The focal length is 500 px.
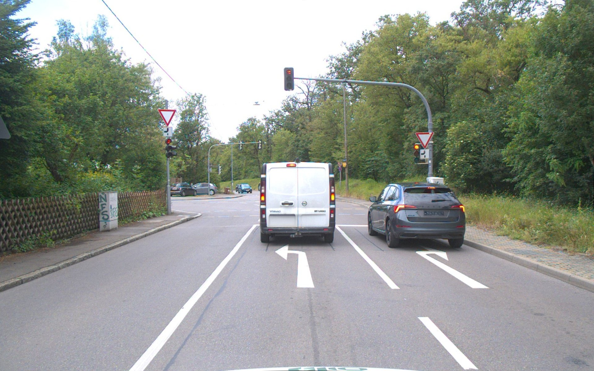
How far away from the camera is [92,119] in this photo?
14.0 meters

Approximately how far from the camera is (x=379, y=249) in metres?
11.3

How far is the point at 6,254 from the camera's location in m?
9.92

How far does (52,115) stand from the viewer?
11.5 meters

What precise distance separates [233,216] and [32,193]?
1065 cm

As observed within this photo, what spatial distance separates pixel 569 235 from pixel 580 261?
78.1 inches

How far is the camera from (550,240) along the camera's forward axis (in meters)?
11.2

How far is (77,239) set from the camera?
1320 cm

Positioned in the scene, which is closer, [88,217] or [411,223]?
[411,223]

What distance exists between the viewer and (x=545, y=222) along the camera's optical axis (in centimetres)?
1150

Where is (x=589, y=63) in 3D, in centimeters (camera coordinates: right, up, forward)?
(961, 379, 1671)

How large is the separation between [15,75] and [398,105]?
34.1 meters

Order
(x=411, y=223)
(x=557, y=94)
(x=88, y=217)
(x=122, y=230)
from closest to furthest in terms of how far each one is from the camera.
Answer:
(x=411, y=223)
(x=88, y=217)
(x=122, y=230)
(x=557, y=94)

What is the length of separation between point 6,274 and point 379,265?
6337 mm

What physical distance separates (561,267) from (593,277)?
787 millimetres

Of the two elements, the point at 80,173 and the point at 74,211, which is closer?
the point at 74,211

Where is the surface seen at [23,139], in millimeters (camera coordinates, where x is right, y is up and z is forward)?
(-5372, 794, 9649)

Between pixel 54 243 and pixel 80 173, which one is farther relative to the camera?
pixel 80 173

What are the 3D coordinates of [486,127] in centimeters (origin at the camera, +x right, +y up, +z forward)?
(964, 273, 2610)

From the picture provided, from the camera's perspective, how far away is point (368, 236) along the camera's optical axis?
1400 cm

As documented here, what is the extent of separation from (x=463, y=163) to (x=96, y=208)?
1855 cm

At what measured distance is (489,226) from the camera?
588 inches

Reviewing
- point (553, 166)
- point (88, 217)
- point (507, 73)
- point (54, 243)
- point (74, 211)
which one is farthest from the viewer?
point (507, 73)
